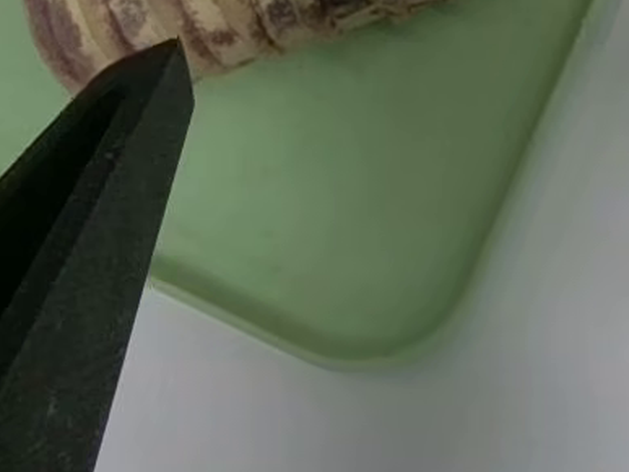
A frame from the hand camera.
The depth of the spot at <350, 253> is 29.9 centimeters.
Measured in 3D, the distance from the spot at <360, 355> to the spot at <350, 253> is 2.8 centimeters.
Looking through the camera, the spot at <569, 459> is about 28.2 centimeters away.
In camera coordinates, the spot at <602, 170> has a depth of 28.3 centimeters.
In camera coordinates, the spot at <608, 4> has a depth of 28.5 centimeters.
From where the picture was taken, the spot at <272, 74> is about 30.7 centimeters away.
